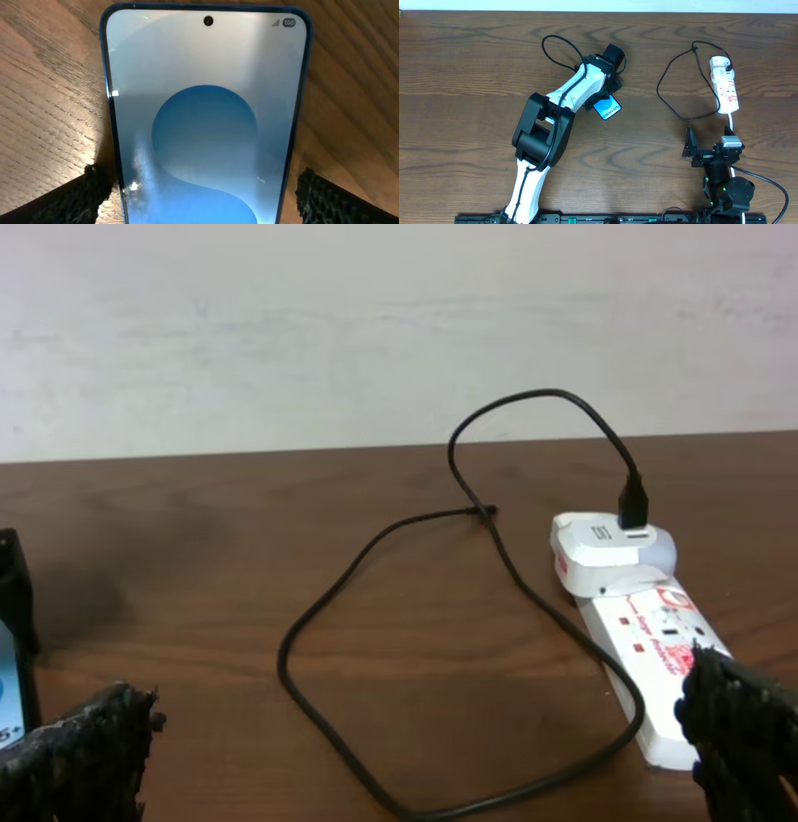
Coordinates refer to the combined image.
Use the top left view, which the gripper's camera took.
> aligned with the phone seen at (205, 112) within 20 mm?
No.
